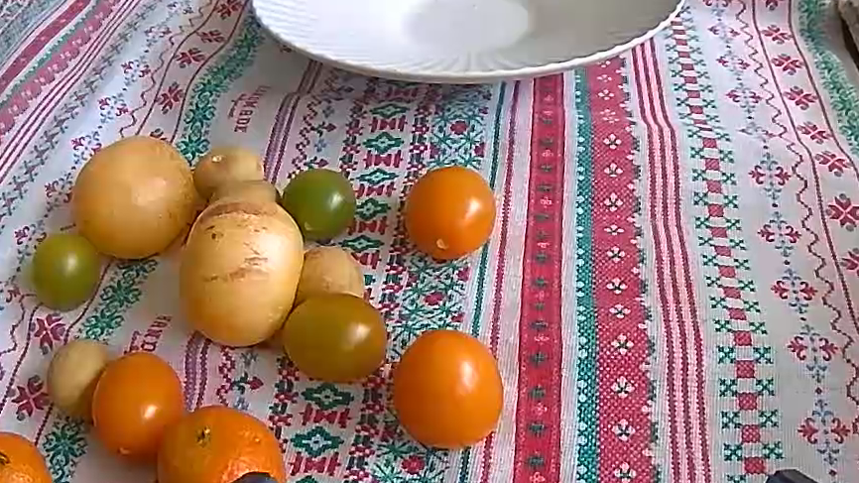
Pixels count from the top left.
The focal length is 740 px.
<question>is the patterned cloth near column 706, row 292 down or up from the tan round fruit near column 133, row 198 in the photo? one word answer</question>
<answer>down</answer>
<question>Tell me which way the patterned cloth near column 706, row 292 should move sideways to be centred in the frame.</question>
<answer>left</answer>
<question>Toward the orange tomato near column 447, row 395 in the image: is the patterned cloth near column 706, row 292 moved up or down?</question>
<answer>down</answer>
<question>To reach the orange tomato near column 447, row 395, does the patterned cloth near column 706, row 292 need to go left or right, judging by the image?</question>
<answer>left</answer>
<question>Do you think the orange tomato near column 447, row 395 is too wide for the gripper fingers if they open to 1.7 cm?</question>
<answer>yes</answer>
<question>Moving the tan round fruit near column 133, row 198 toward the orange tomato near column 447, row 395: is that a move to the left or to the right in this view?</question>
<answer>right</answer>
